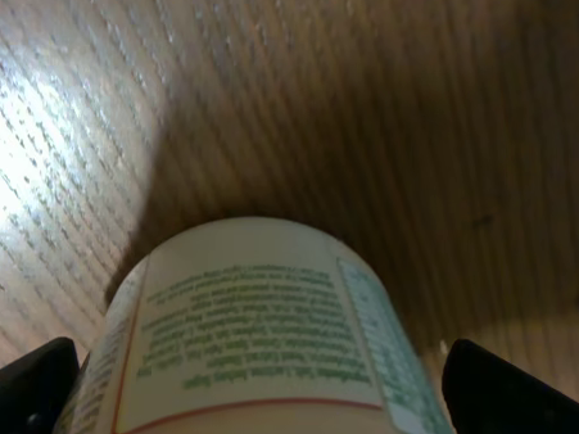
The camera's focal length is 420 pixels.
- Image vertical correction to aim the gripper at the labelled container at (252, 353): Up
